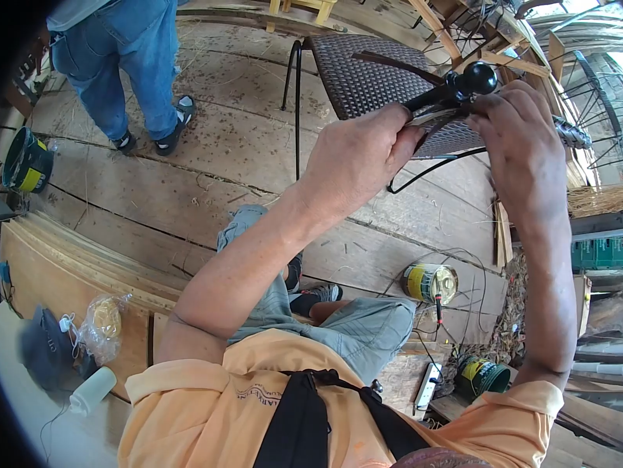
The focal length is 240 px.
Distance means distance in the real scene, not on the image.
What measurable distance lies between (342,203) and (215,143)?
0.85 m

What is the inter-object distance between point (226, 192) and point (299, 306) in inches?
19.68

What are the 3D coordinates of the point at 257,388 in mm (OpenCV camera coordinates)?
(-62, 161, 211)

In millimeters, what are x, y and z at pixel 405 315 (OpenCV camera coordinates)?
(248, 219, 577)

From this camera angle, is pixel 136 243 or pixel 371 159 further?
pixel 136 243

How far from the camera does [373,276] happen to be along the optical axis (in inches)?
38.26

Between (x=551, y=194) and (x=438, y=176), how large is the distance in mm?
1132

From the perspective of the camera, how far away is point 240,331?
425mm

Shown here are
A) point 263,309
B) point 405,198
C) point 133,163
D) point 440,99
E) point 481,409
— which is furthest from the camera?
point 405,198

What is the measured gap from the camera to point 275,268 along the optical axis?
0.23m

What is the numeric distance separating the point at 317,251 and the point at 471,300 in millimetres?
956

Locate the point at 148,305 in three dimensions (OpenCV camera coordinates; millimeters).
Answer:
(-462, 191, 535)

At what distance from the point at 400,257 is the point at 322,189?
3.024 feet

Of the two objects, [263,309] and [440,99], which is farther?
[263,309]

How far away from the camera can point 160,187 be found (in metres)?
0.80

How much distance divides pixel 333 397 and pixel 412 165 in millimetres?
1092

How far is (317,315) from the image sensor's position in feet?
2.42

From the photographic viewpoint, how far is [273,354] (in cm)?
34.7

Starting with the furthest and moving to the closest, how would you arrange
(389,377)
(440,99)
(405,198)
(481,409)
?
1. (405,198)
2. (389,377)
3. (481,409)
4. (440,99)

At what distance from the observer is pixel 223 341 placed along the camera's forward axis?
0.824ft

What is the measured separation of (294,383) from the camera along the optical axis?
240 mm

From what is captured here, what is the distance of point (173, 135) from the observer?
80.7 centimetres
